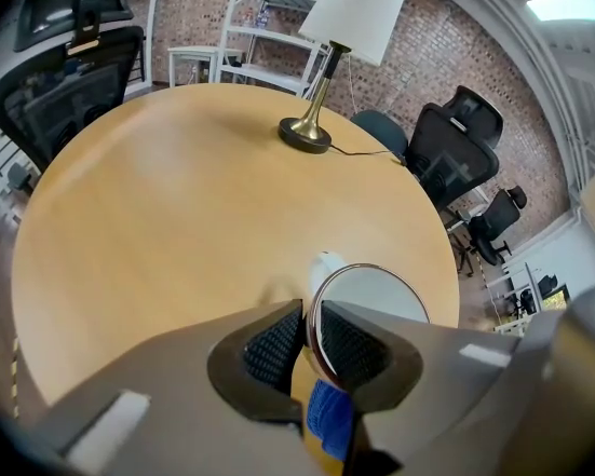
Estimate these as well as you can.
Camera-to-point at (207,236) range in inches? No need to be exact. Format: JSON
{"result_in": 7}
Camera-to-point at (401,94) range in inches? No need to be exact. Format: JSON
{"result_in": 49}
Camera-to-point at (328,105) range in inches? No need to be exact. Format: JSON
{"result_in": 65}
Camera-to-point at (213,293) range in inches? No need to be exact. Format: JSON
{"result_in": 6}
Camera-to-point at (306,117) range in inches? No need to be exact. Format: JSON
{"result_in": 12}
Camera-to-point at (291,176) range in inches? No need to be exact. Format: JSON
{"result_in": 11}
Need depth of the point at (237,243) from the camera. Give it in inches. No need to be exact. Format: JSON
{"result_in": 7}
